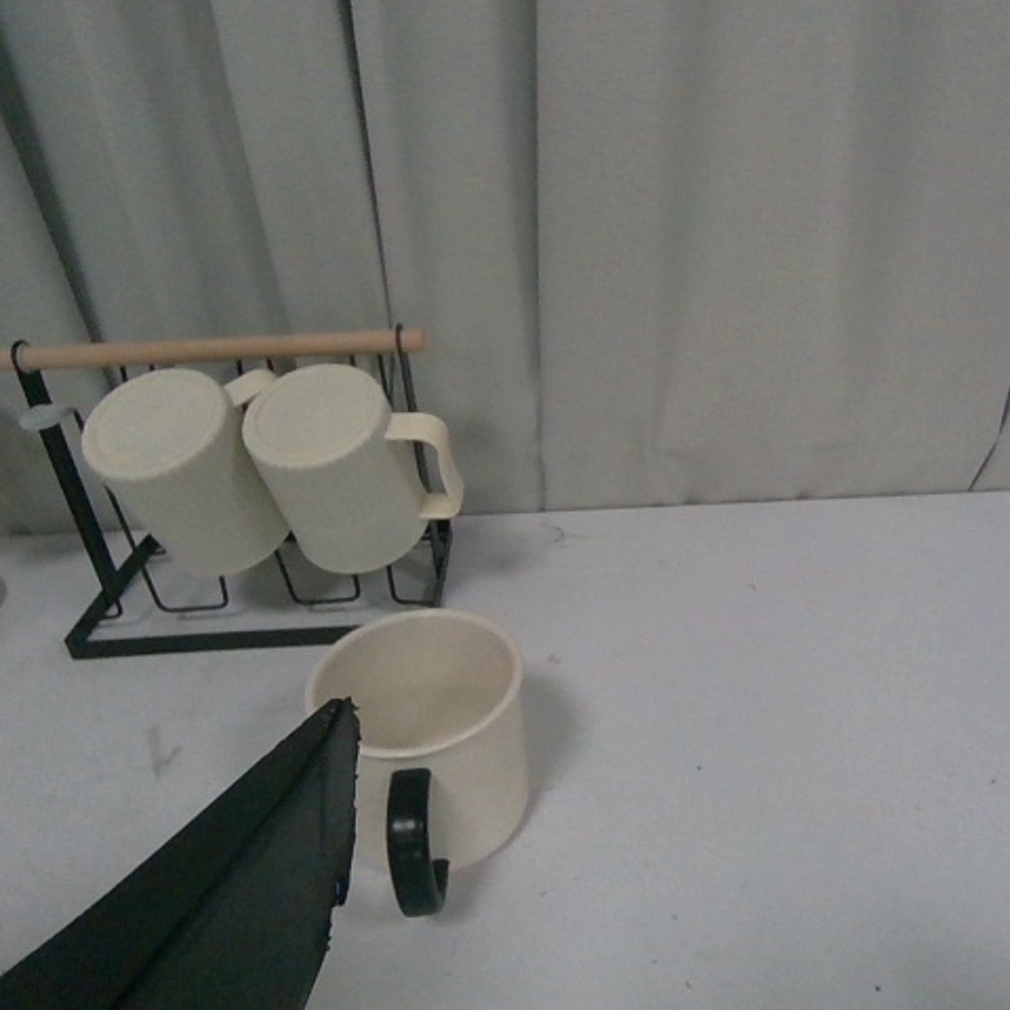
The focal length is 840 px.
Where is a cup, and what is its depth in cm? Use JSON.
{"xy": [432, 678], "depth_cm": 42.0}
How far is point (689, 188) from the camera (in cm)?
49.8
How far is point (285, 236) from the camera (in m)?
0.50
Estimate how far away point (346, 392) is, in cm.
43.8
